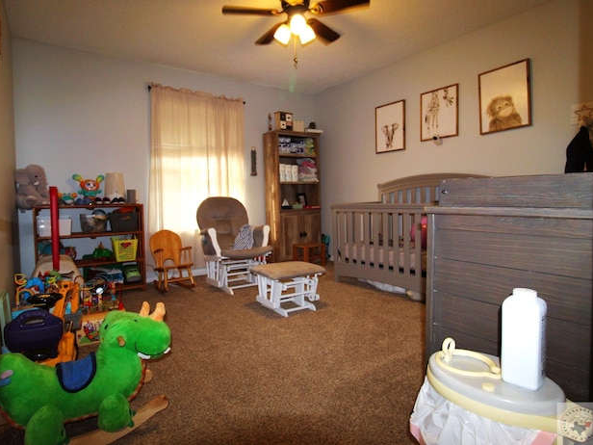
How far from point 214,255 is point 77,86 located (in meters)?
2.28

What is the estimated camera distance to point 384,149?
14.4ft

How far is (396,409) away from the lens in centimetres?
147

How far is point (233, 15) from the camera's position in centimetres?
299

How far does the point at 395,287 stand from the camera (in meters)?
3.31

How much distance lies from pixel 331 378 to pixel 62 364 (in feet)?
3.76

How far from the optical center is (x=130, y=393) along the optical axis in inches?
51.8

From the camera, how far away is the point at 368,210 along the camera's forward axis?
134 inches

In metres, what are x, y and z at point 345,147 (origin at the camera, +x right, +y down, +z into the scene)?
(0.68, -1.05, 4.95)

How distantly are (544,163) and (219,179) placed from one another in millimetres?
3448

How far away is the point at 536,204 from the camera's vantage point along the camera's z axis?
96 cm

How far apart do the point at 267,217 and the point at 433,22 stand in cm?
298

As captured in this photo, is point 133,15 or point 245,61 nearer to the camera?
point 133,15

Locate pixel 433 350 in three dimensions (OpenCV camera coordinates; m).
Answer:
(0.46, 0.43, 1.18)

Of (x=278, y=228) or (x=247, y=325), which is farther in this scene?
(x=278, y=228)

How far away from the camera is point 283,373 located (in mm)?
1800

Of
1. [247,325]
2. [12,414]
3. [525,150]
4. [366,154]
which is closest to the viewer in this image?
[12,414]

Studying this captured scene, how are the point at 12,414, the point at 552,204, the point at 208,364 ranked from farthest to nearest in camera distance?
the point at 208,364 → the point at 12,414 → the point at 552,204

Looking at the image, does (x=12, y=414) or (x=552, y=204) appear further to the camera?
(x=12, y=414)

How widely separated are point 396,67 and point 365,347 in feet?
11.2

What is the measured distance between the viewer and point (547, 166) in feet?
9.84

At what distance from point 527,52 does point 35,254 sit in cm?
473

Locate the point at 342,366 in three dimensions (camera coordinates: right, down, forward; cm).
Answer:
(24, 76, 186)
